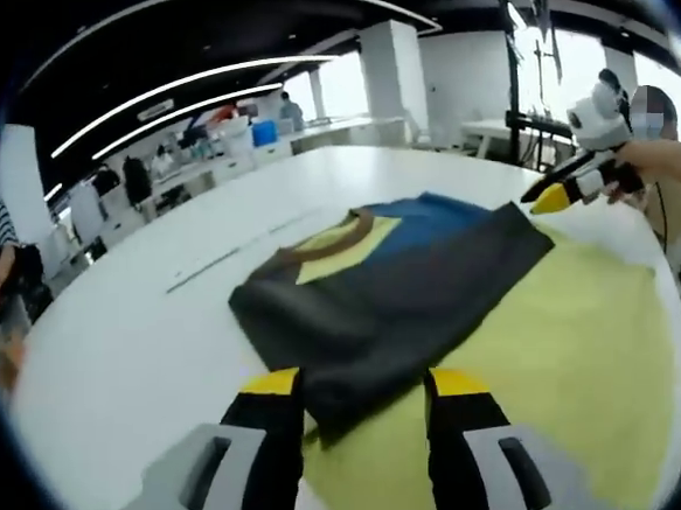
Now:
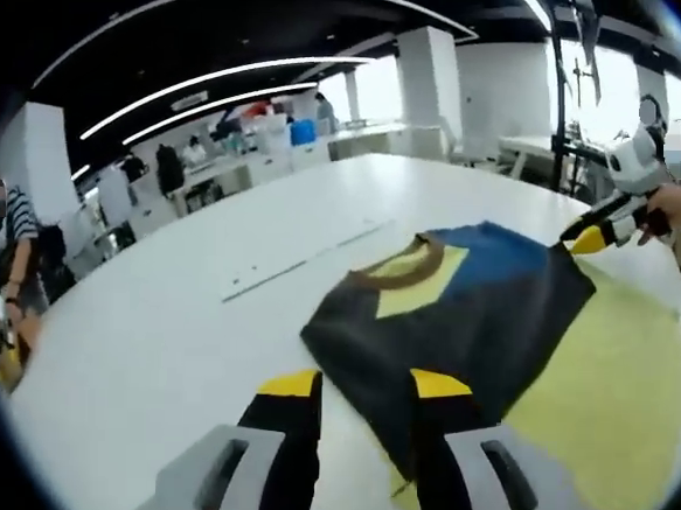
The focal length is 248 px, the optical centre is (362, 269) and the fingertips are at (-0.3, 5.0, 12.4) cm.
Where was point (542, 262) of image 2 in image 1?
[482, 224]
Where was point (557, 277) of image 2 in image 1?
[505, 236]
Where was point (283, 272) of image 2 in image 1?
[218, 260]
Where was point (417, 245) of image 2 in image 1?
[349, 220]
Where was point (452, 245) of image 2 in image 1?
[383, 216]
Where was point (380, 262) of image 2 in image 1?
[309, 237]
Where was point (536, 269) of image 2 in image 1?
[475, 230]
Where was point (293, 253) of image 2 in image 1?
[232, 242]
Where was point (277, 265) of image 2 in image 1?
[215, 254]
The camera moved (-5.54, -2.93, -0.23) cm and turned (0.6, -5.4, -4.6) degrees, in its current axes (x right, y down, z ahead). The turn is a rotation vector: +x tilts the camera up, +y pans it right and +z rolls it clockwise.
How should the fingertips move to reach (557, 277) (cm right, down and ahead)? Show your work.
Match in image 1: (505, 236)
Lens distortion: too large to triangulate
Depth ≈ 22.5 cm
Right of the camera ≈ 23.0 cm
Down from the camera ≈ 0.9 cm
From the fingertips = (right, down, depth) − fingertips = (23.0, 0.9, 22.5) − (-0.3, 5.0, 12.4) = (23.3, -4.1, 10.1) cm
Between the fingers? no
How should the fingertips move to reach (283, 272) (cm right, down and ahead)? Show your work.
Match in image 1: (218, 260)
Lens distortion: too large to triangulate
Depth ≈ 31.7 cm
Right of the camera ≈ -10.5 cm
Down from the camera ≈ 0.4 cm
From the fingertips = (right, down, depth) − fingertips = (-10.5, 0.4, 31.7) − (-0.3, 5.0, 12.4) = (-10.2, -4.6, 19.3) cm
Between the fingers? no
